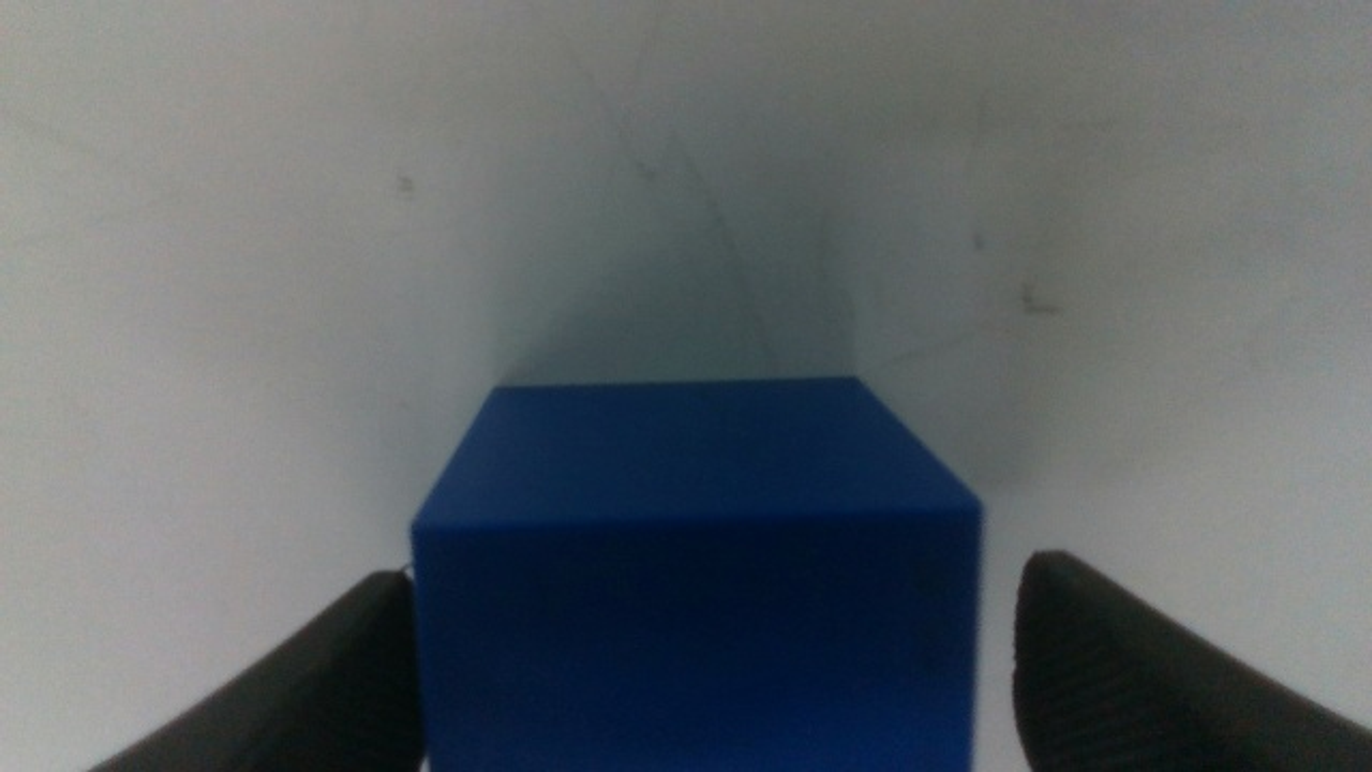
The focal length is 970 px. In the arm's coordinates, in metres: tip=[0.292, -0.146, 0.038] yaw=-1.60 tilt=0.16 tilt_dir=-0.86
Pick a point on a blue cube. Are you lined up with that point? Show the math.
Blue cube: at (697, 543)
Where the gripper would land: (717, 639)
Gap right in the picture ≈ -0.004 m
Gap up in the picture ≈ 0.021 m
Picture right, in the arm's axes = (cos(yaw), sin(yaw)) = (cos(-1.60), sin(-1.60)) = (-0.029, -1.000)
Picture up, in the arm's axes = (-sin(yaw), cos(yaw)) = (1.000, -0.029)
Move = gap right × picture right + gap up × picture up = -0.004 × (-0.029, -1.000) + 0.021 × (1.000, -0.029) = (0.021, 0.003) m
Goal = tip + move = (0.292, -0.146) + (0.021, 0.003) = (0.313, -0.143) m
Distance to move = √(0.021² + 0.003²) = 0.021 m
Lined up (within 0.02 m)? 0.021 ≥ 0.02, so no
